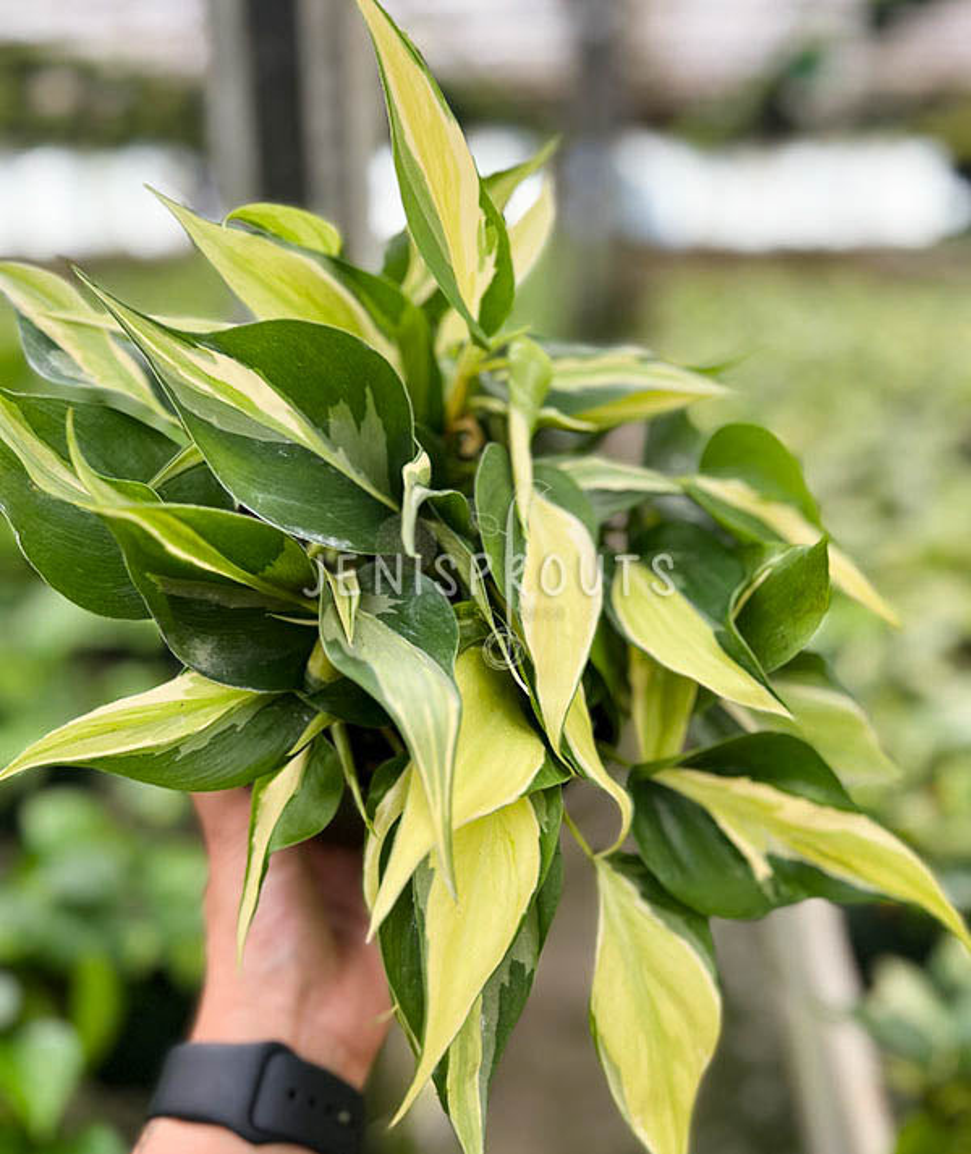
i need the depth for the cream variegated leaf at (473, 924)
No need to be exact.
Its depth is about 358 mm.
Does the green leaf at (500, 994) lie farther from the camera than the smartwatch? Return a boolean.
false
What is the direct line distance between the smartwatch at (261, 1096) and the cream variegated leaf at (473, 924)? No need to be exact.
Close to 152 mm.
Camera-to-philodendron leaf at (771, 834) range? No need to be exact.
Roughly 428 mm from the viewpoint.
Estimate, in the real 3D scene, the distance from point (287, 717) to the green leaf at (500, 994). No need to be exact.
Best guess: 86 mm.
What's the depth to point (287, 717)? No need to be exact.
I'd estimate 392 mm.
Is point (745, 463) located more distant from the camera compared to point (440, 253)? Return a boolean.
true
distance from camera to point (269, 708)? No need to be exact.
The depth is 391 mm.
